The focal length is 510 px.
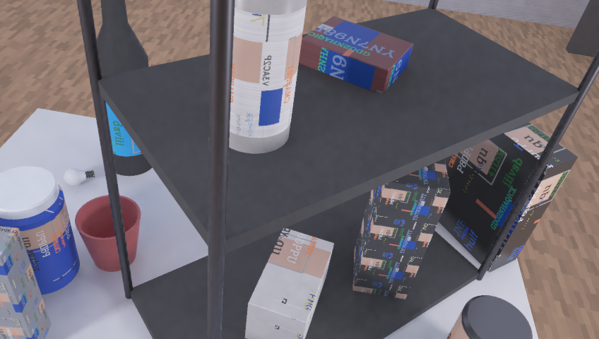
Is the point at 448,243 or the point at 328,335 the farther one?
the point at 448,243

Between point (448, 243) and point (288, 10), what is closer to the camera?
point (288, 10)

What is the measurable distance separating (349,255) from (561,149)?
30.6 centimetres

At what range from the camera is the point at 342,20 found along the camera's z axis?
527 mm

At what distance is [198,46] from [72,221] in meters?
1.925

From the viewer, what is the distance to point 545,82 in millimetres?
534

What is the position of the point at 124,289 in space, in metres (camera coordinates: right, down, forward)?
(-0.213, 0.146, 0.626)

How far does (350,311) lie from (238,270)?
6.08 inches

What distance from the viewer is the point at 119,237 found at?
564 mm

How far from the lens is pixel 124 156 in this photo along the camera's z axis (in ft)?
2.551

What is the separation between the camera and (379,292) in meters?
0.668

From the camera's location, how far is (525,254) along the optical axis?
170.8 cm

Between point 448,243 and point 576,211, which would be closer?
point 448,243

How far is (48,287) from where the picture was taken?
616mm

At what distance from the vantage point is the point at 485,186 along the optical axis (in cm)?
70.5

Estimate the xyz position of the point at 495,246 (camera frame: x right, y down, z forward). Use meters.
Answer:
(0.260, 0.103, 0.682)

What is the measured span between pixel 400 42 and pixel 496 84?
0.356 feet
